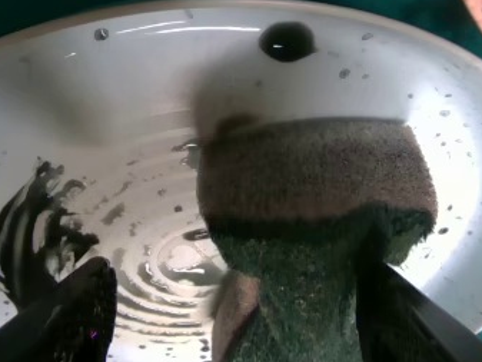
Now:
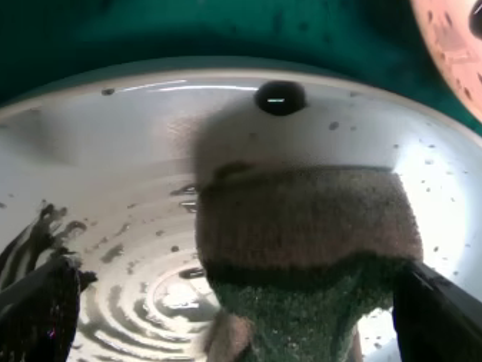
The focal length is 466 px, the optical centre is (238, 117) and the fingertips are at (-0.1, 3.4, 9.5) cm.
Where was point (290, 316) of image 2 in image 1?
[297, 271]
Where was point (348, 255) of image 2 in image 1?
[358, 206]
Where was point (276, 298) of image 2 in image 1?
[282, 251]
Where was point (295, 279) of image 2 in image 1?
[301, 231]
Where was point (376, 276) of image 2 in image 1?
[389, 228]
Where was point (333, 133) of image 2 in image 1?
[344, 82]
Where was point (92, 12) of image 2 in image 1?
out of view
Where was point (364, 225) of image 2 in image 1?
[374, 176]
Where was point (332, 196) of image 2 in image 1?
[341, 148]
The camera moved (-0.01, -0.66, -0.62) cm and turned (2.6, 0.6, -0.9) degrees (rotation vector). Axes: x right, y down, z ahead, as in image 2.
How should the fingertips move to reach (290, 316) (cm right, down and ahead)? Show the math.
In image 1: (297, 271)
Lens distortion: small
With the camera's turn undone = (297, 271) rotated by (-2.6, -0.6, 0.9) degrees = (290, 296)
Parallax in y = 296 - 316 = -20 px
Pixels from centre = 296 - 117 = 179 px
Depth = (focal length × move down - pixels from centre × move ahead) / parallax = (466 × (-0.66) - 179 × (-0.62)) / (-20) = (-307.56 - (-110.98)) / (-20) = -196.58 / (-20) = 9.8 cm
Right of the camera = (x - centre x) × depth / focal length = (290 - 238) × 9.8 / 466 = 1.1 cm
Down from the camera = (y - centre y) × depth / focal length = (316 - 117) × 9.8 / 466 = 4.2 cm
From the fingertips = (right, down, depth) - fingertips = (1.1, 4.2, 9.8) - (-0.1, 3.4, 9.5) = (1.2, 0.8, 0.3) cm
Between the fingers? yes
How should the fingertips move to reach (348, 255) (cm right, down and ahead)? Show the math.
In image 1: (358, 206)
Lens distortion: small
With the camera's turn undone = (358, 206) rotated by (-2.6, -0.6, 0.9) degrees = (352, 230)
Parallax in y = 230 - 255 = -25 px
Pixels from centre = 230 - 117 = 113 px
Depth = (focal length × move down - pixels from centre × move ahead) / parallax = (466 × (-0.66) - 113 × (-0.62)) / (-25) = (-307.56 - (-70.06)) / (-25) = -237.5 / (-25) = 9.5 cm
Right of the camera = (x - centre x) × depth / focal length = (348 - 238) × 9.5 / 466 = 2.2 cm
Down from the camera = (y - centre y) × depth / focal length = (255 - 117) × 9.5 / 466 = 2.8 cm
From the fingertips = (right, down, depth) - fingertips = (2.2, 2.8, 9.5) - (-0.1, 3.4, 9.5) = (2.3, -0.6, 0.0) cm
Between the fingers? maybe
